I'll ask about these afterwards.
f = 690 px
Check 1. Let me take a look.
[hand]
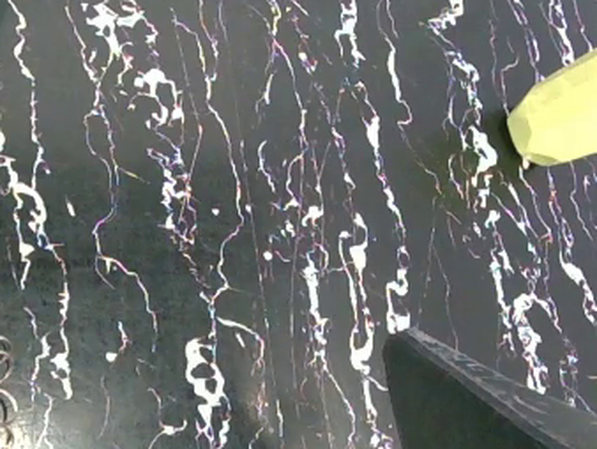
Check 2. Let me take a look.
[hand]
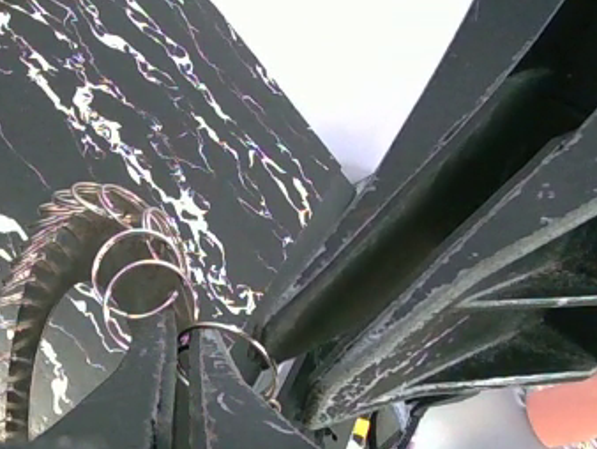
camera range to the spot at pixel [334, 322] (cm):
14.4
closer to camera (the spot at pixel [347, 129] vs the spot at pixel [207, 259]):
spot at pixel [207, 259]
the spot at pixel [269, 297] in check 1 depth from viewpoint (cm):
48.0
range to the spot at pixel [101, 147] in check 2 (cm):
49.1
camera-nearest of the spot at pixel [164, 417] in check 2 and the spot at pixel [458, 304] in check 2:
spot at pixel [164, 417] in check 2
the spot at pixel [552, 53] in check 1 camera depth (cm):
74.9
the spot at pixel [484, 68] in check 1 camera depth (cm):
68.3
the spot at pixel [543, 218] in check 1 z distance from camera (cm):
66.6
